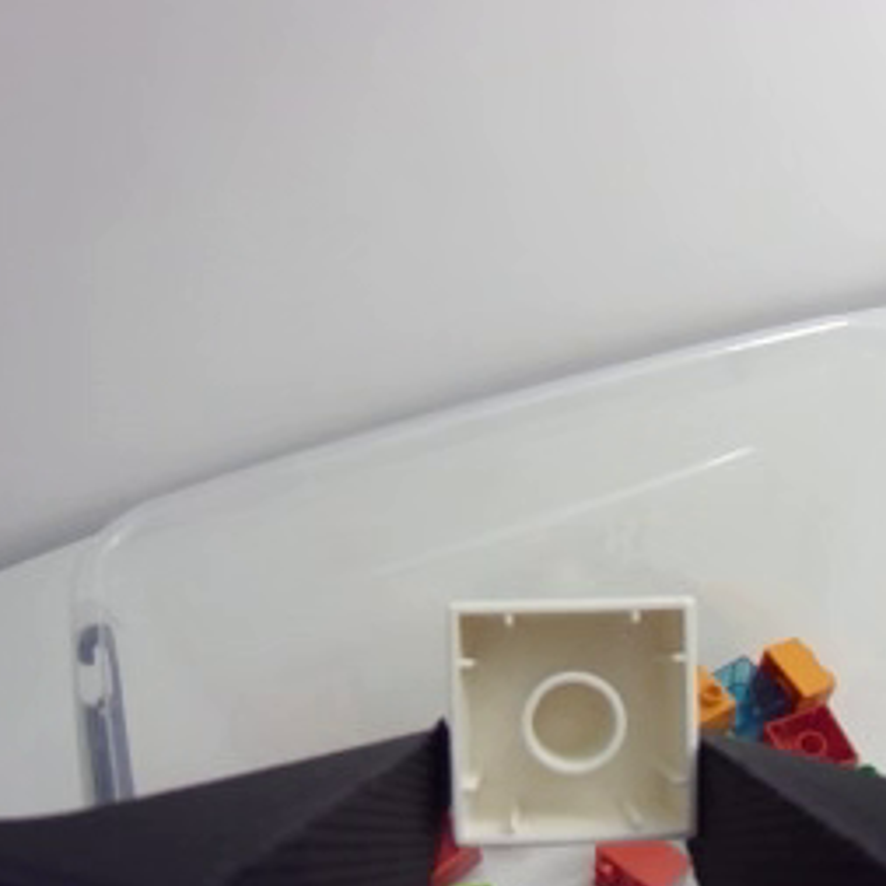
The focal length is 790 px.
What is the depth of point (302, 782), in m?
0.073
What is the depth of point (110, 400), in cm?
41.5
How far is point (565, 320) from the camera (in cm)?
54.0
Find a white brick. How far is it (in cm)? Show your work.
Pixel: (569, 709)
Edges: (453, 725), (695, 720)
Size in pixels = √((695 − 453)² + (725 − 720)²) = 242 px
Actual size ≈ 3.1 cm
Distance = focal length × actual size / size in pixels = 790 × 3.1 / 242 = 10.1 cm
